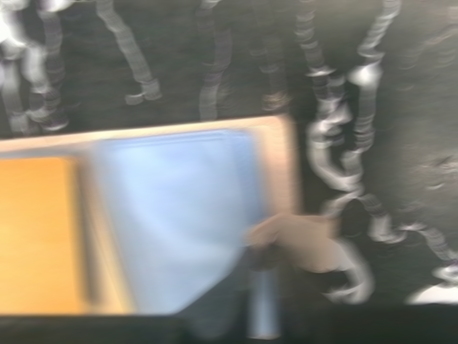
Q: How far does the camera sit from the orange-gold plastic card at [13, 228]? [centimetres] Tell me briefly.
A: I'd say 13.0 centimeters.
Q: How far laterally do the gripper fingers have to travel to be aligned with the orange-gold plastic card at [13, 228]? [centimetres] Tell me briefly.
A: 8.5 centimeters left, roughly.
